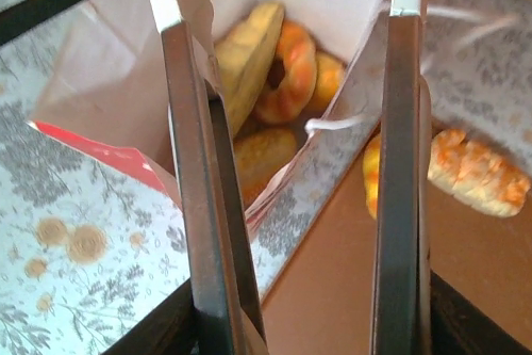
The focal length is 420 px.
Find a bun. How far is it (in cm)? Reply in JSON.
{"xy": [465, 170], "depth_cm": 42.3}
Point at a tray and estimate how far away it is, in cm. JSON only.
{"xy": [517, 265], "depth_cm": 44.1}
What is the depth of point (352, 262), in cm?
43.5
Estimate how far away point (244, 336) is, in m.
0.074
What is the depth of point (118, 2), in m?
0.228
